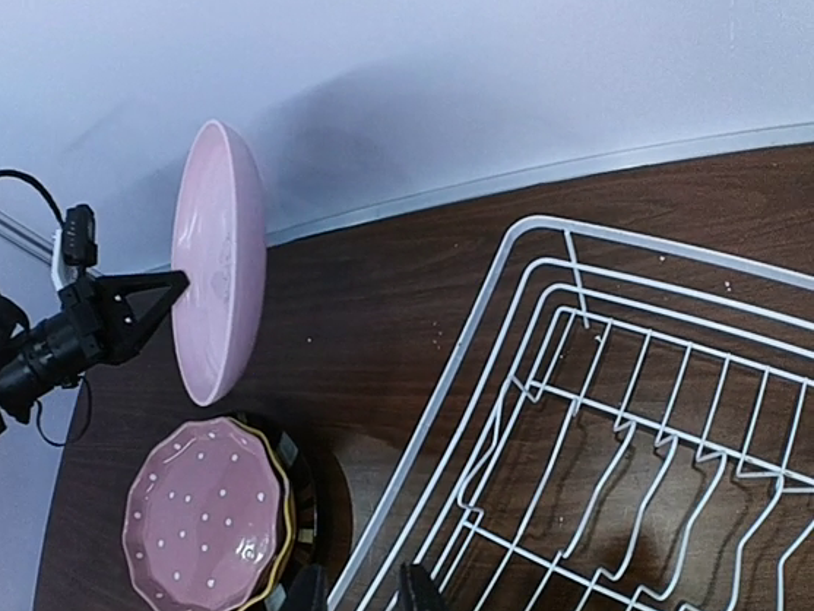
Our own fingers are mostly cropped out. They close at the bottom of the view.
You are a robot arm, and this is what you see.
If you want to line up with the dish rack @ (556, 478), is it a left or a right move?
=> right
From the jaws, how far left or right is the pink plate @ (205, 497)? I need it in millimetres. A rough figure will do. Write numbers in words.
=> one hundred thirty-nine millimetres left
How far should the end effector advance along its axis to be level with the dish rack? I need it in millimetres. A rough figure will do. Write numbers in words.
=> one hundred eighty-seven millimetres
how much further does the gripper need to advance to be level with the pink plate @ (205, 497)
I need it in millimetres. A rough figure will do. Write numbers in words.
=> two hundred sixty millimetres
